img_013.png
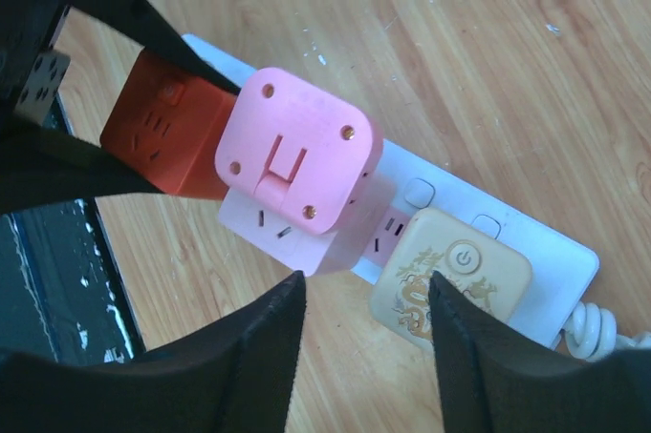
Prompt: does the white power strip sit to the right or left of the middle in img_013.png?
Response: right

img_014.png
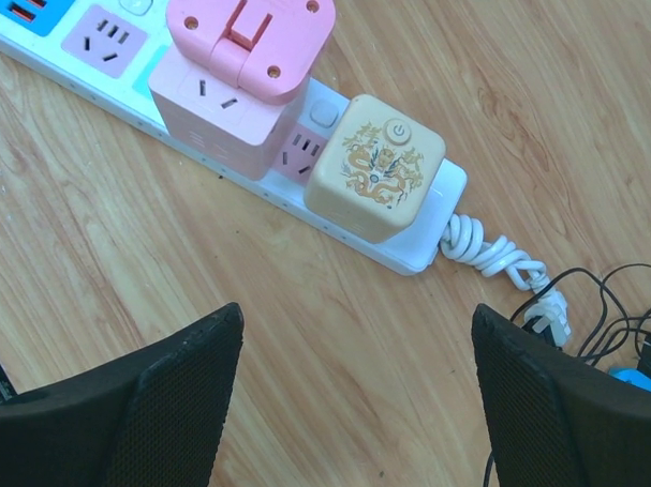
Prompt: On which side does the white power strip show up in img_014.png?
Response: left

